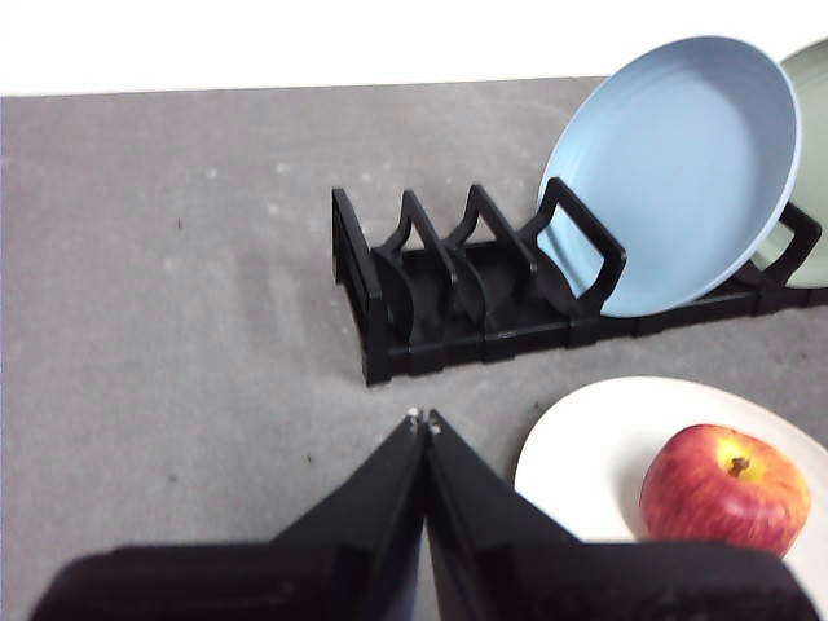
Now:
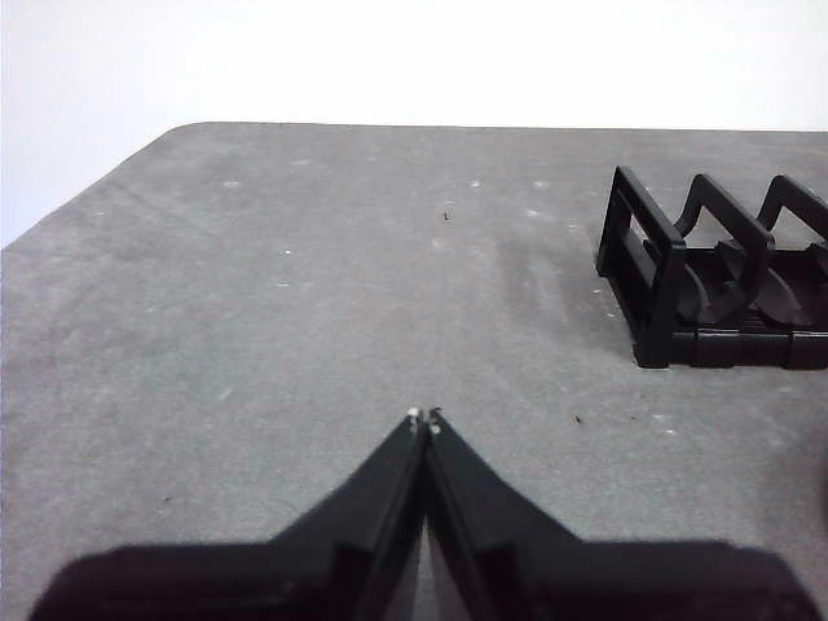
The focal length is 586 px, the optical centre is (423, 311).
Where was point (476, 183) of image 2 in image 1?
[213, 172]
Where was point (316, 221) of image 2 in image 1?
[24, 251]
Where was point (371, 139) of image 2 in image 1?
[89, 115]
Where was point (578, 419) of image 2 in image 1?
[309, 459]
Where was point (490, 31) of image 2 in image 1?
out of view
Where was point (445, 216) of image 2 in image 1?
[179, 224]
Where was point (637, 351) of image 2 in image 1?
[365, 368]
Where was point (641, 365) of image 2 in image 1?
[367, 384]
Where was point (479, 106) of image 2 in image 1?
[212, 67]
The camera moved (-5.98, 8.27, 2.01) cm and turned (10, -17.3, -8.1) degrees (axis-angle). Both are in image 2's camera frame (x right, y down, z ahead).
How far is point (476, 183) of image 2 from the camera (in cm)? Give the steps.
In image 1: (213, 172)
Lens distortion: small
Without the rotation = (213, 172) rotated by (-10, 17.3, 8.1) degrees = (414, 268)
Parallax in y = 268 − 183 = 85 px
Pixels from centre = 268 − 311 = -43 px
Depth = (focal length × move down − pixels from centre × move ahead) / parallax = (586 × 8.27 − (-43) × 2.01) / 85 = (4846.22 − (-86.43)) / 85 = 4932.65 / 85 = 58.0 cm
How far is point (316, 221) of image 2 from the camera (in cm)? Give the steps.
In image 1: (24, 251)
Lens distortion: small
Without the rotation = (24, 251) rotated by (-10, 17.3, 8.1) degrees = (250, 319)
Parallax in y = 319 − 221 = 98 px
Pixels from centre = 319 − 311 = 8 px
Depth = (focal length × move down − pixels from centre × move ahead) / parallax = (586 × 8.27 − 8 × 2.01) / 98 = (4846.22 − 16.08) / 98 = 4830.14 / 98 = 49.3 cm
